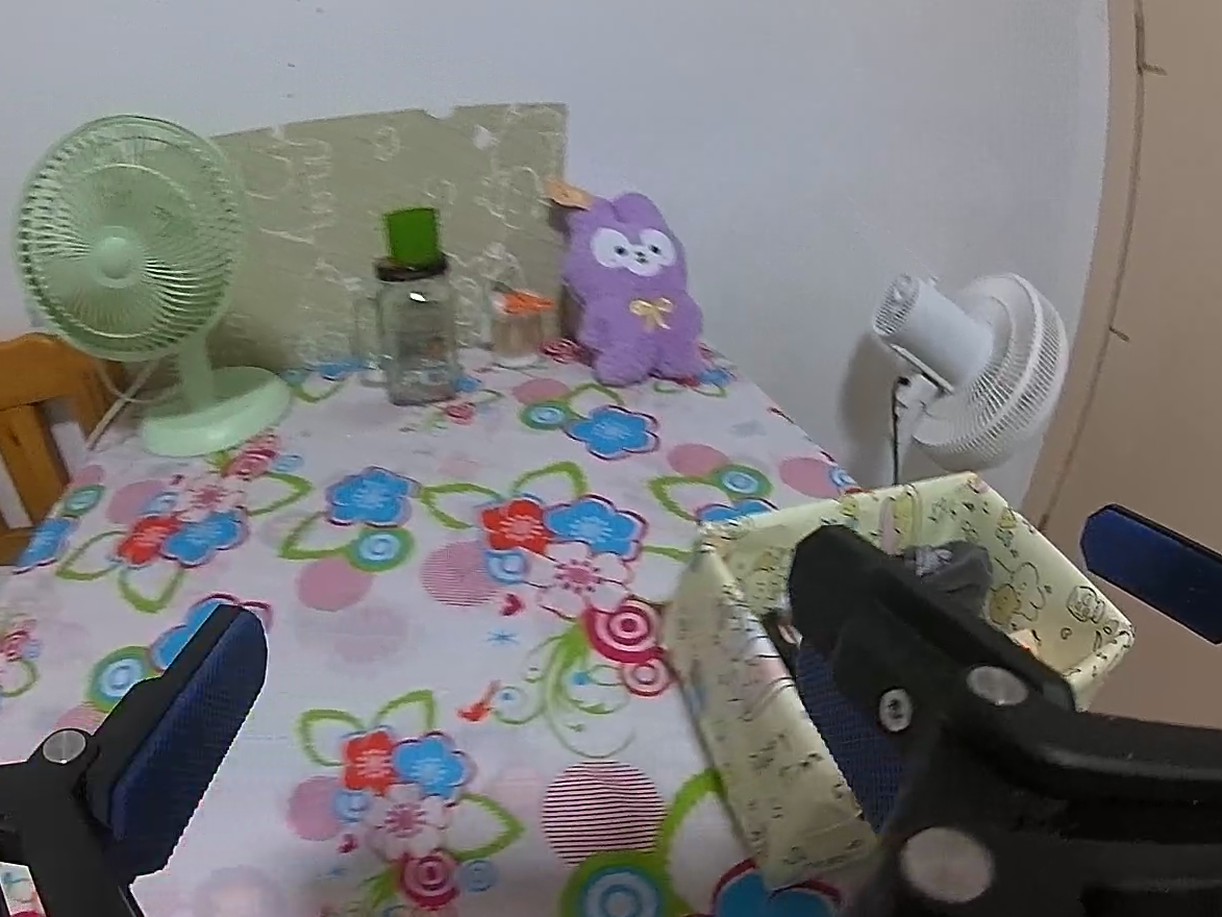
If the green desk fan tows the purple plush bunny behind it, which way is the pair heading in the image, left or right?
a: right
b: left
b
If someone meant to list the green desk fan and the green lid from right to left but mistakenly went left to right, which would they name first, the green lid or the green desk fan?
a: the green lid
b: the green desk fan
b
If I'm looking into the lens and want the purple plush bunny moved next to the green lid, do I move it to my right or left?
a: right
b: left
a
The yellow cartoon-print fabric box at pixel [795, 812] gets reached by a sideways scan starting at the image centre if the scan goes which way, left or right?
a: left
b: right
b
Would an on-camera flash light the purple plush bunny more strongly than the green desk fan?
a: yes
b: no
b
